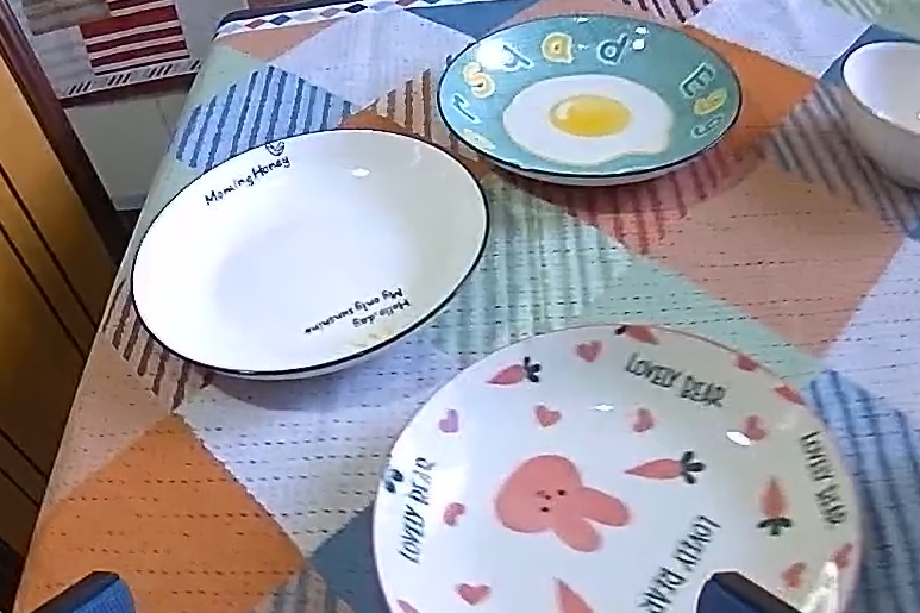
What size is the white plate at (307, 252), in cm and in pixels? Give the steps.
Actual span ~ 20.1 cm
Opposite edges: (148, 328), (470, 175)
Span in pixels = sqrt((470 - 148)**2 + (328 - 175)**2) = 357 px
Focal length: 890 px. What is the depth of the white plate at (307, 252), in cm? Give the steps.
Distance = focal length * actual span / span in pixels = 890 * 20.1 / 357 = 50.1 cm
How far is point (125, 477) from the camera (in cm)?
43.5
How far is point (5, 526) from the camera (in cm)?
64.7
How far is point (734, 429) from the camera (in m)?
0.385
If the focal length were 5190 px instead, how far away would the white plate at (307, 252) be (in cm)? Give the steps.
Distance = focal length * actual span / span in pixels = 5190 * 20.1 / 357 = 292.2 cm
